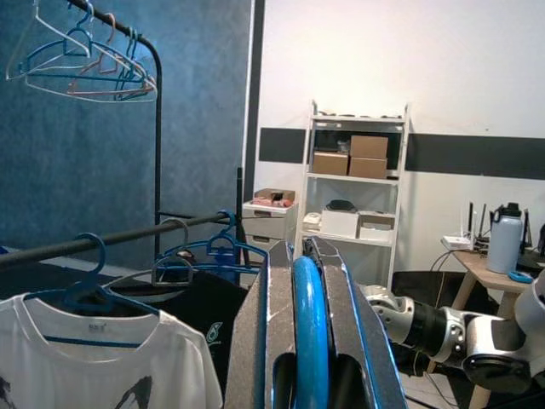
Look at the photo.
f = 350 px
Along the camera's viewing axis, pixel x=391, y=302 is 415 millimetres out.
In this image, pixel x=10, y=362 is behind pixel x=14, y=255 by roughly 61 millimetres.
Between pixel x=14, y=255 and pixel x=510, y=266, the distance is 1291 millimetres.
Pixel x=52, y=331 appears at a camera distance of 460 millimetres.
The Euclidean distance from pixel x=52, y=331 to pixel x=339, y=360 measures 523 millimetres.
The 3D distance between pixel x=10, y=362 and pixel x=499, y=233 comes to 1280 millimetres.
Seen from the camera, pixel x=339, y=360 lies at a depth of 66 millimetres.
